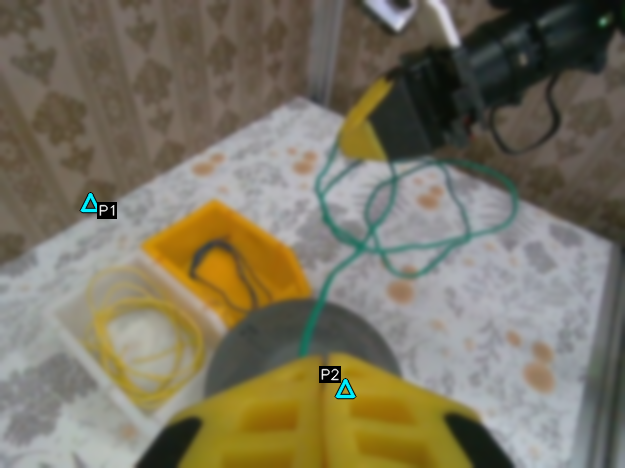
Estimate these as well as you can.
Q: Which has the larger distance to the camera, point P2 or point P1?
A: Point P1.
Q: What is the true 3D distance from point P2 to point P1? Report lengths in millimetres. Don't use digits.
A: Six hundred fifteen millimetres.
